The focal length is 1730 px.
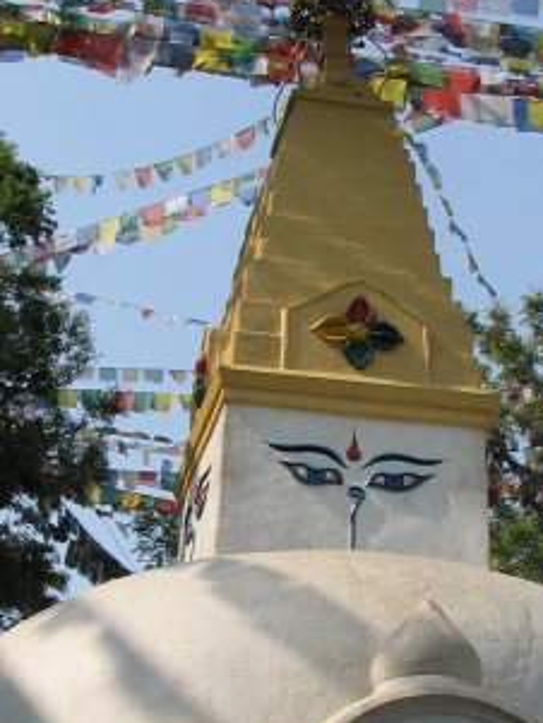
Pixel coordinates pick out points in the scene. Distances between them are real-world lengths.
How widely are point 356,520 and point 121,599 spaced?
248 cm

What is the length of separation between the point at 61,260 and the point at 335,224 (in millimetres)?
2517

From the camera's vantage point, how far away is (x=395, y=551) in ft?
35.2

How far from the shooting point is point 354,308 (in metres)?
11.6

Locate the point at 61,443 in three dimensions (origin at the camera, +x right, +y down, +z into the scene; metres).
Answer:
(-1.92, 0.75, 15.91)

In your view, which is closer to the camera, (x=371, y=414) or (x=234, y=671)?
(x=234, y=671)

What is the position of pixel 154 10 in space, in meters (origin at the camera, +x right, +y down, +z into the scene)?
(-0.64, -1.94, 9.77)

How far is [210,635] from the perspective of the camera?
8281 millimetres

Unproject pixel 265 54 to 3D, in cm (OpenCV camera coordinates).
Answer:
(-3, -187, 1067)

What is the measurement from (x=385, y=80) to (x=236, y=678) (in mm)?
4785

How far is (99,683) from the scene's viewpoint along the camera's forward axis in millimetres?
8249

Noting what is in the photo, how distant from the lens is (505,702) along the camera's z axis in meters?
7.18

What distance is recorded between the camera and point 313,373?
1120 cm

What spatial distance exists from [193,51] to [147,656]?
3.94m

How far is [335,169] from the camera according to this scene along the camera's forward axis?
12.4 m

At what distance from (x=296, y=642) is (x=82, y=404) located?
7482mm

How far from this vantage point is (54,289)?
1581cm

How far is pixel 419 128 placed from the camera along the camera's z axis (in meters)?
13.6

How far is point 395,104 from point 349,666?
5.33 meters

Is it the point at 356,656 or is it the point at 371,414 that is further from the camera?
the point at 371,414
